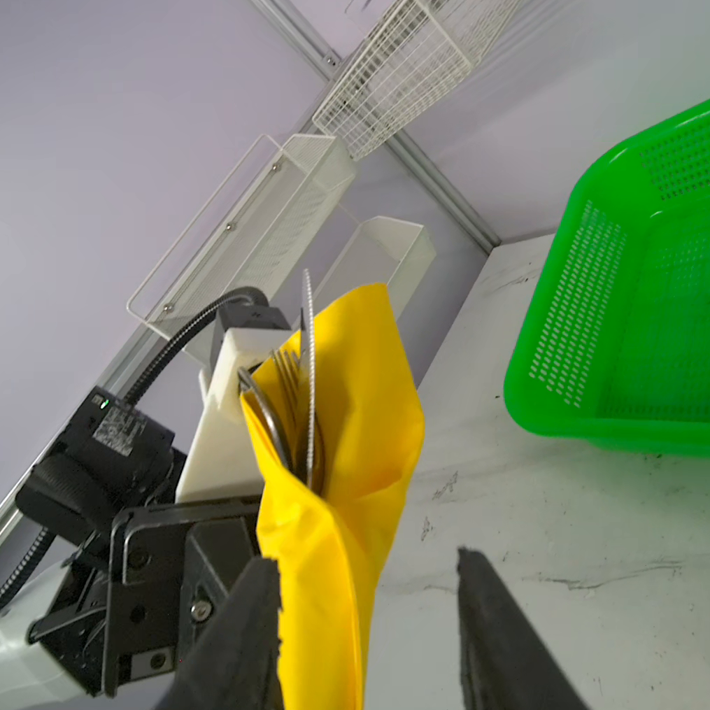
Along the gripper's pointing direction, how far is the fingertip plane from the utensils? 0.067 meters.
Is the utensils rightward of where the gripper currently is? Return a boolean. False
